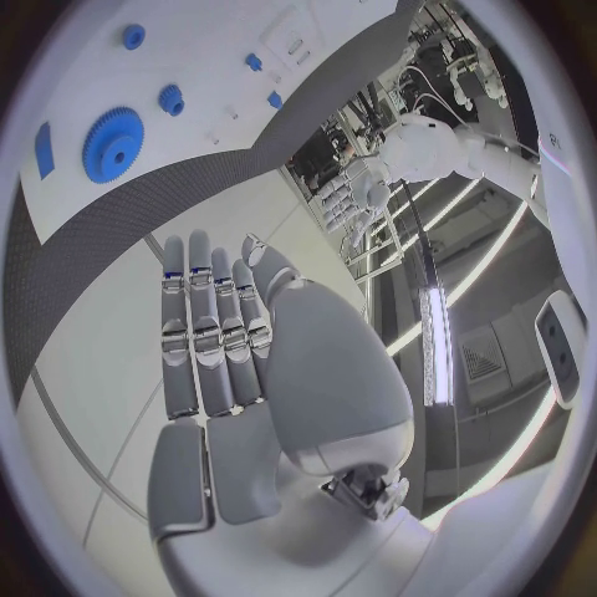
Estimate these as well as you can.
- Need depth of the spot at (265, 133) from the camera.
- It's about 0.289 metres away.
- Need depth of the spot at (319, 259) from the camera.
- It's about 1.406 metres away.
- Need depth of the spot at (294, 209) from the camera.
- It's about 1.233 metres away.
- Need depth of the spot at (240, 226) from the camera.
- It's about 1.044 metres away.
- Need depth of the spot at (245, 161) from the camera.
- It's about 0.337 metres away.
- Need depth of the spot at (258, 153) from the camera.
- It's about 0.352 metres away.
